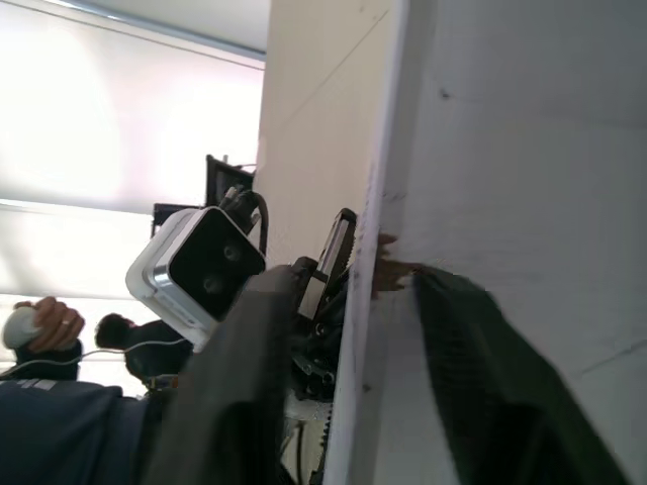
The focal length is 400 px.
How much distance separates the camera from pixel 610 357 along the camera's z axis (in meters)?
0.106

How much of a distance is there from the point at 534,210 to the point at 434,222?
3.1 centimetres

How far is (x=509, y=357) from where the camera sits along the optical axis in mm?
65

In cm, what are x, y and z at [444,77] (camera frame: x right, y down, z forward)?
(3.3, -4.3, 10.4)

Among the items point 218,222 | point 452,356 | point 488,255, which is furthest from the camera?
point 218,222

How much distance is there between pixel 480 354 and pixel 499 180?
0.189 ft

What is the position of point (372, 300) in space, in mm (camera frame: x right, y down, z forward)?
(12, 13, 92)

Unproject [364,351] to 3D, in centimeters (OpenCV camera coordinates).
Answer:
(1.0, 2.5, 9.0)

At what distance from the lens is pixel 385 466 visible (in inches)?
3.40

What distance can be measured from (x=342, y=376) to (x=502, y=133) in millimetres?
78

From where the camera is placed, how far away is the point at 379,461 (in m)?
0.086

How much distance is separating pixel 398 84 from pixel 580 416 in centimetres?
8.1

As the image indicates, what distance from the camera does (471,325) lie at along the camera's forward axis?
7.0 centimetres

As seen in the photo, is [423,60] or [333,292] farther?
[333,292]

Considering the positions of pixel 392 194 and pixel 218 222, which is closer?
pixel 392 194

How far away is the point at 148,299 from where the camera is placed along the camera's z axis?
0.155 meters

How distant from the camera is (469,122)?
0.353ft

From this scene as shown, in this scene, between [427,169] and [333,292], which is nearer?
[427,169]

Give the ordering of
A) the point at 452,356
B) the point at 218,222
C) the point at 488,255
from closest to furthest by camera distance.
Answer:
the point at 452,356, the point at 488,255, the point at 218,222

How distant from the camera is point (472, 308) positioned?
74 mm

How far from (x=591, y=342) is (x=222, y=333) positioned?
97mm

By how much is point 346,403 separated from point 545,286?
60 mm

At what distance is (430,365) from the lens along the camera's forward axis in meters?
0.083
